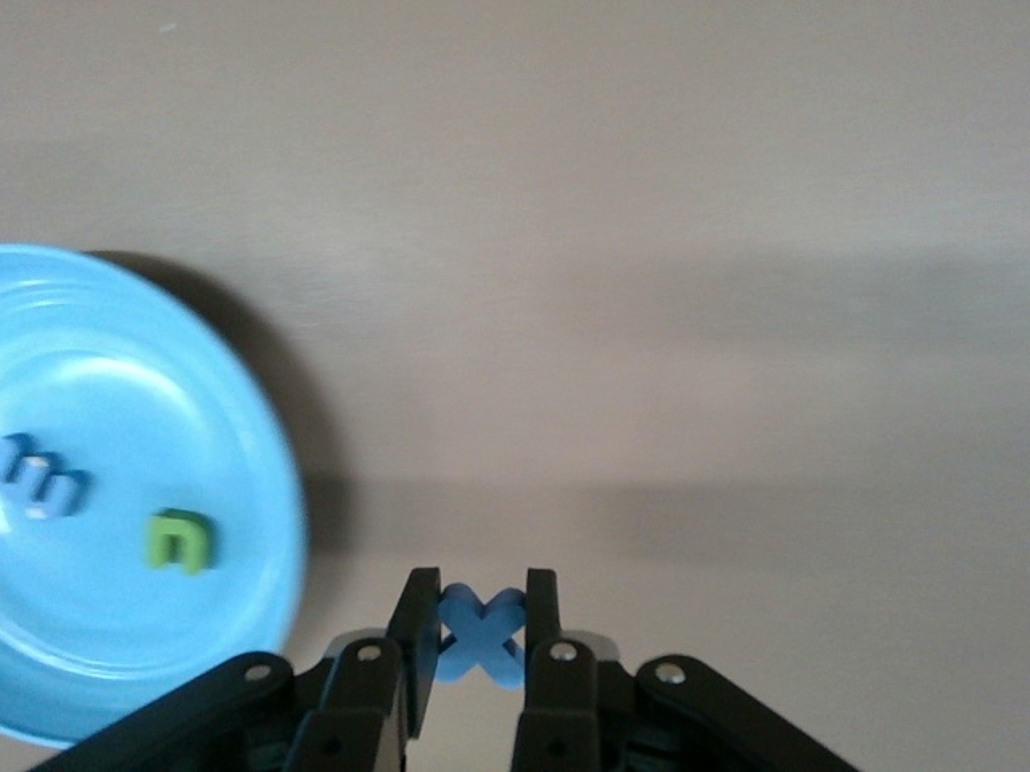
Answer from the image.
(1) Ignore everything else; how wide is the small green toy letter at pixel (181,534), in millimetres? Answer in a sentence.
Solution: A gripper closing on the small green toy letter at pixel (181,534) needs an opening of about 24 mm.
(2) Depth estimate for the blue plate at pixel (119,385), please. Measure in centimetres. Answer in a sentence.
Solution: Relative to the camera, the blue plate at pixel (119,385) sits at a depth of 24.4 cm.
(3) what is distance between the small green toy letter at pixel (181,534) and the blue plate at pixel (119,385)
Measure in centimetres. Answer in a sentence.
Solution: The segment joining the small green toy letter at pixel (181,534) and the blue plate at pixel (119,385) has a length of 6.4 cm.
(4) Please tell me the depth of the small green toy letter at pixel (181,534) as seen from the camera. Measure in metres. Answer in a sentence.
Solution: Seen from the camera, the small green toy letter at pixel (181,534) lies at a depth of 0.243 m.
